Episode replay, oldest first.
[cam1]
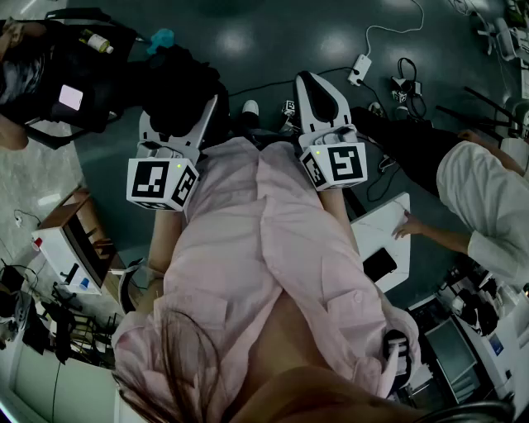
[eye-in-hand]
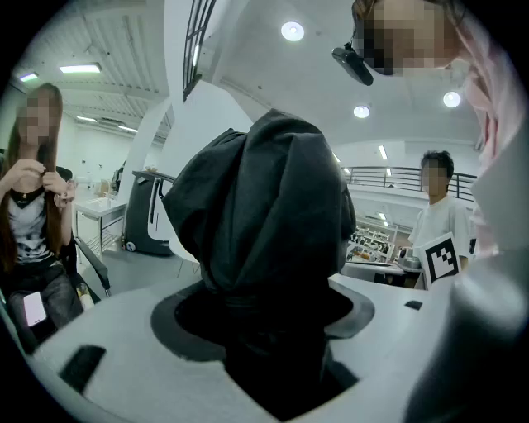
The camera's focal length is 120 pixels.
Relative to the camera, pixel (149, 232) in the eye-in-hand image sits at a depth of 123 cm.
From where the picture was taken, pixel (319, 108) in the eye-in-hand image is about 424 cm away.
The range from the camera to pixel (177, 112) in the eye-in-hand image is 196 cm.
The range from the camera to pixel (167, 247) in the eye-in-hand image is 138 cm.
